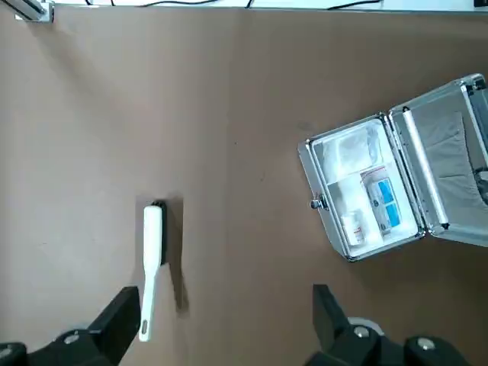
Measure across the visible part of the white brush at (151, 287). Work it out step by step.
Real size ≈ 28.0 cm
Opposite edges: (149, 340), (155, 205)
Apparent size = sqrt((155 - 149)^2 + (340 - 205)^2) = 135 px
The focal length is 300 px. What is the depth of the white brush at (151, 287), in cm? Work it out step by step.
Depth = focal length * real size / apparent size = 300 * 28.0 / 135 = 62.2 cm
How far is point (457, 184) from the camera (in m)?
0.480
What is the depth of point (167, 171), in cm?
67.4
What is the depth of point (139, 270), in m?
0.682
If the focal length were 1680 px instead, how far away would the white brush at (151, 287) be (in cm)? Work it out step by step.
Depth = focal length * real size / apparent size = 1680 * 28.0 / 135 = 348.4 cm
